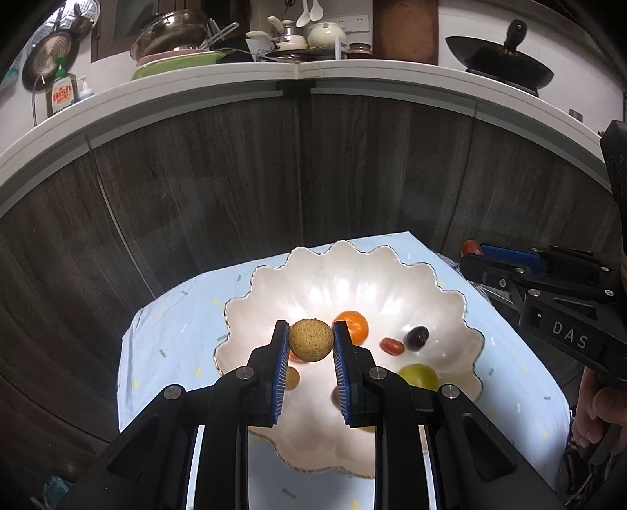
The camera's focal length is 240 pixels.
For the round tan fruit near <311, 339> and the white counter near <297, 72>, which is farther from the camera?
The white counter
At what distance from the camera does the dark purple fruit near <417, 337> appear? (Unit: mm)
259 millimeters
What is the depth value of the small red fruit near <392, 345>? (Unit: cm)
26.3 centimeters
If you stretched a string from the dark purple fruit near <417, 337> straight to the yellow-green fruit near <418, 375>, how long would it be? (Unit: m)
0.065 meters
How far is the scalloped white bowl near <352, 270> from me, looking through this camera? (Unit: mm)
330 millimeters
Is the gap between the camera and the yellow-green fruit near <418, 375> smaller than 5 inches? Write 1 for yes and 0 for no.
0
